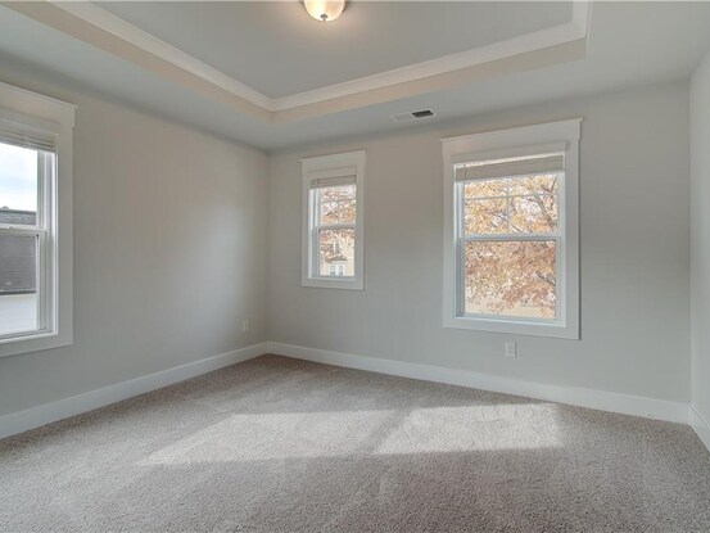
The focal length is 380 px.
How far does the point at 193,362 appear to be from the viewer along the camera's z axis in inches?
150

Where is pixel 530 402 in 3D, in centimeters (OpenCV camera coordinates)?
(142, 110, 304)

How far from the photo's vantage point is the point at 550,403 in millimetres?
3007

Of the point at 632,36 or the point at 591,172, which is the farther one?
the point at 591,172

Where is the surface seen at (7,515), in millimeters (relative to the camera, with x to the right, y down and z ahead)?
(-1574, 1129, 1796)

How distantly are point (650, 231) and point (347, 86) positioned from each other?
8.61 ft

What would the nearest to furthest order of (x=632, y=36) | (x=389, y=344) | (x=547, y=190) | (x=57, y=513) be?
(x=57, y=513) → (x=632, y=36) → (x=547, y=190) → (x=389, y=344)

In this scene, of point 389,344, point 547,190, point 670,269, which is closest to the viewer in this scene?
point 670,269

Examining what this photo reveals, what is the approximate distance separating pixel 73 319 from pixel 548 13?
3.82 metres

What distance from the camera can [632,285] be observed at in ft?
9.21

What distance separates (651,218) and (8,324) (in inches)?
179

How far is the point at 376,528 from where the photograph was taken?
168cm

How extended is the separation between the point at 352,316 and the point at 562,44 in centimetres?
293

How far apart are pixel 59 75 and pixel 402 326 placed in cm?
336

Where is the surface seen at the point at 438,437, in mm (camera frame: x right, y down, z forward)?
(552, 1123, 2501)

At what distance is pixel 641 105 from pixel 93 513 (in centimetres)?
417

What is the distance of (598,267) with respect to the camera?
292 cm

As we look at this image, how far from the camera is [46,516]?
5.86 ft

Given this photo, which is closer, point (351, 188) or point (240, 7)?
point (240, 7)

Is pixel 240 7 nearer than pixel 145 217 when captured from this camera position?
Yes

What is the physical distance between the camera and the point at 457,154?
3.48 metres

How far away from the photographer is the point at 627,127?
2821 millimetres

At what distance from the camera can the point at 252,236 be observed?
14.8 feet
